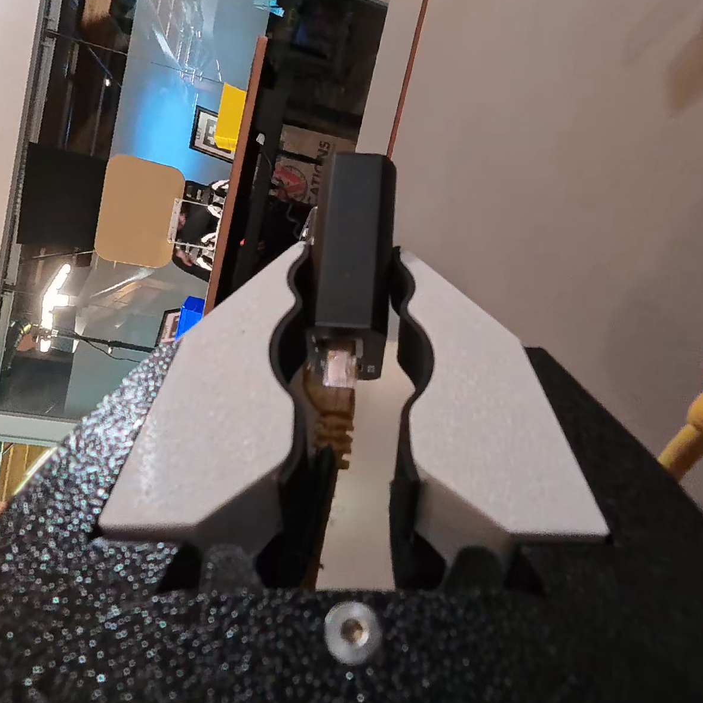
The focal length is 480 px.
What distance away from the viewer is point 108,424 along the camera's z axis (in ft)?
0.255

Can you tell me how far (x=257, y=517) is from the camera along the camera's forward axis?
2.82 inches

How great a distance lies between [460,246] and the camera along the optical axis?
0.257 metres

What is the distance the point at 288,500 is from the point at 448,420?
28 mm

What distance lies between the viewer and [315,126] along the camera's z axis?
3730 millimetres

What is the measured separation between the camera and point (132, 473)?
2.80 inches

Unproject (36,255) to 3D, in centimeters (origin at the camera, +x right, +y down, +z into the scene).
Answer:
(-240.7, -75.5, 357.3)

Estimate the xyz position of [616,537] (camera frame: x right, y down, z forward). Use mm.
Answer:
(34, 23, 66)

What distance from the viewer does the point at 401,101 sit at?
1.385 ft

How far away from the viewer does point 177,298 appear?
372.7 cm

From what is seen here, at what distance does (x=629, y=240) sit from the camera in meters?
0.147

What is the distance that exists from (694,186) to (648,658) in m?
0.123

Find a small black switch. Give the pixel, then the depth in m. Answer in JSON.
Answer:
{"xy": [354, 240], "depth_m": 0.118}

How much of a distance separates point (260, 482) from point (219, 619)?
19 millimetres

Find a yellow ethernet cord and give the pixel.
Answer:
(335, 414)
